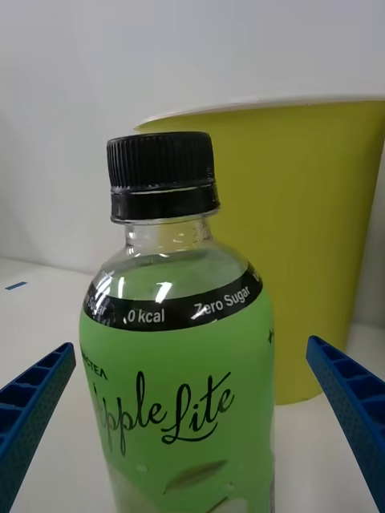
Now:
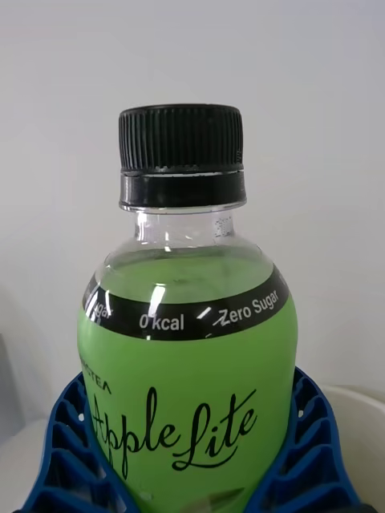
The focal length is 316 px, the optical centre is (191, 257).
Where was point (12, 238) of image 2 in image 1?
[18, 16]
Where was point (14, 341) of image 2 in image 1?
out of view
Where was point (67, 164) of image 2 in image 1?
out of view
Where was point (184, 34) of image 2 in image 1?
out of view
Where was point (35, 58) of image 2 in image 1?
out of view
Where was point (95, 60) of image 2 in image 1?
out of view
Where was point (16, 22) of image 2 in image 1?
out of view
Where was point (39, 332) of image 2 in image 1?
[21, 140]
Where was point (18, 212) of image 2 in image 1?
out of view
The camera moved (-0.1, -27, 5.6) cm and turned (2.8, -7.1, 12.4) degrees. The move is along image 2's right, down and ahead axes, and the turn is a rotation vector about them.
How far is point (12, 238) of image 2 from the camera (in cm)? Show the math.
In image 1: (18, 16)
Lens distortion: small
Without the rotation = (18, 16) rotated by (-2.8, 7.1, -12.4) degrees = (29, 88)
Disparity in y = 88 − 238 = -150 px
Pixels from centre = 88 − 257 = -169 px
Depth = (focal length × move down − pixels from centre × move ahead) ÷ disparity = (316 × (-27) − (-169) × 5.6) ÷ (-150) = (-8532 − (-946.4)) ÷ (-150) = -7585.6 ÷ (-150) = 50.6 cm
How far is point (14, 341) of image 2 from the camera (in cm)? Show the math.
In image 1: out of view, so can't triangulate
Depth by eye ≈ 68.2 cm
